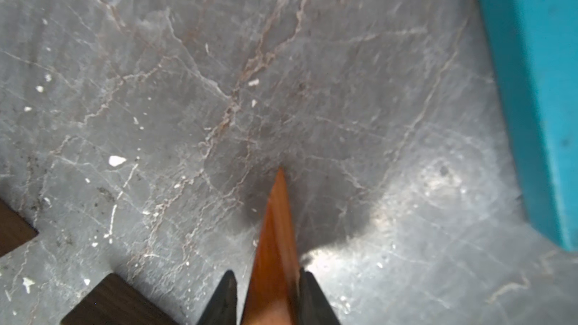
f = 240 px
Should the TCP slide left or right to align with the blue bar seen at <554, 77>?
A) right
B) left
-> A
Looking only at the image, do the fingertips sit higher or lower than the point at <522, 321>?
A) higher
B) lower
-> A
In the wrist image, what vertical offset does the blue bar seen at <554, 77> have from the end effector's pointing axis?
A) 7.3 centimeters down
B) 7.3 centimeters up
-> B
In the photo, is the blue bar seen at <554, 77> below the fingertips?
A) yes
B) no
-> B
